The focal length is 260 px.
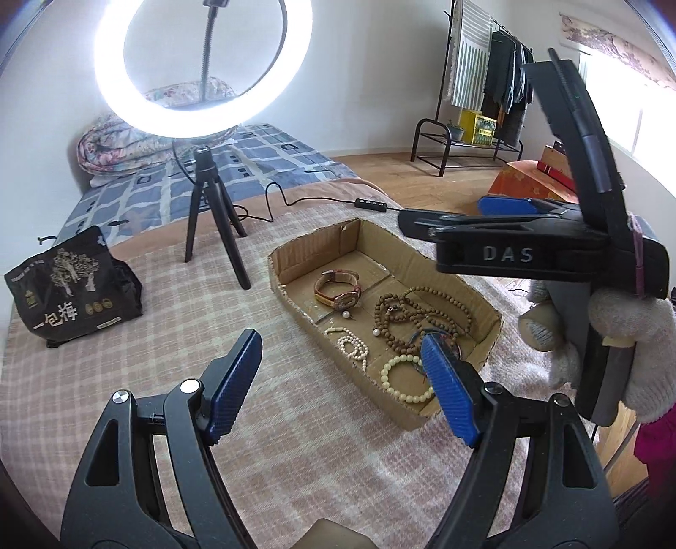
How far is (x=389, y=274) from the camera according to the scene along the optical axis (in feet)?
1.27

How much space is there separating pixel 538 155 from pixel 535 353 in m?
2.93

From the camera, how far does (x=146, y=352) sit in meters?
0.25

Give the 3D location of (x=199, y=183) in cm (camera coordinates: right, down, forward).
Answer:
(-18.7, -11.1, 30.1)

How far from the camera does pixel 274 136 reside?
1103 millimetres

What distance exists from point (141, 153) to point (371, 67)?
5.136 ft

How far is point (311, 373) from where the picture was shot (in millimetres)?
265

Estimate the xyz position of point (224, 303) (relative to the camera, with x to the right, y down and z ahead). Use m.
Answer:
(-0.155, 0.052, 0.330)

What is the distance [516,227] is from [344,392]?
0.758 ft

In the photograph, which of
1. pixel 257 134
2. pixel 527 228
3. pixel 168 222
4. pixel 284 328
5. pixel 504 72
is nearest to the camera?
pixel 527 228

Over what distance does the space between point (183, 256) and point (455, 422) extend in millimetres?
454

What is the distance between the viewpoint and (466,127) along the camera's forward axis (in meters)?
1.74

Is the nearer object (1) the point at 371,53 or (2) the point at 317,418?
(2) the point at 317,418

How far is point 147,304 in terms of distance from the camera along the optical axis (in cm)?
30.9

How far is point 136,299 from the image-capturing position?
293mm

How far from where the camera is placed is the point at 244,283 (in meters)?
0.36

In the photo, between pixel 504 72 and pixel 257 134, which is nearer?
pixel 257 134
